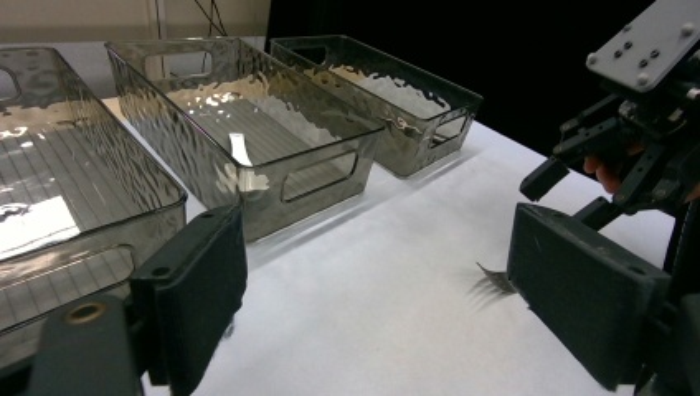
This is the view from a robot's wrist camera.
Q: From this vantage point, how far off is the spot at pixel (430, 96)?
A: About 515 mm from the camera.
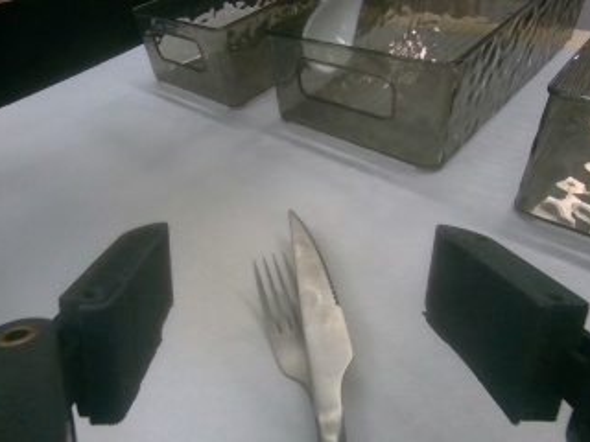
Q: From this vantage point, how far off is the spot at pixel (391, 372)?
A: About 186 mm from the camera.
